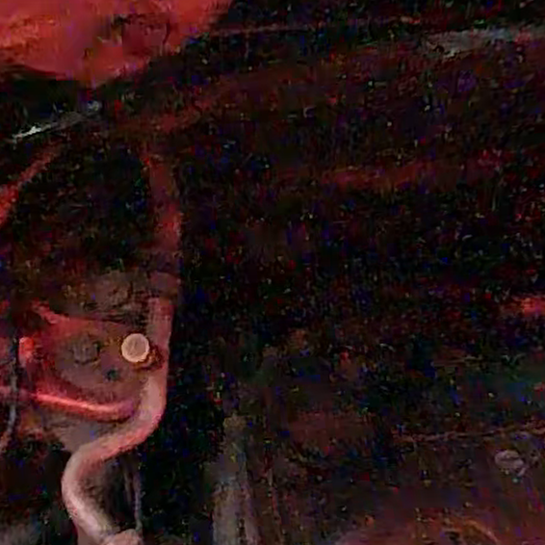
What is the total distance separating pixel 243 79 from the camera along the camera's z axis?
422mm

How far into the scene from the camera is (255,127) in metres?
0.44

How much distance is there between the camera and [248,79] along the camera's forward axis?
42.2 cm

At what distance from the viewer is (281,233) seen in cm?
46.1

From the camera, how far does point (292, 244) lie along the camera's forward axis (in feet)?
1.52

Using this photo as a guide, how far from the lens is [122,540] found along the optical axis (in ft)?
1.03
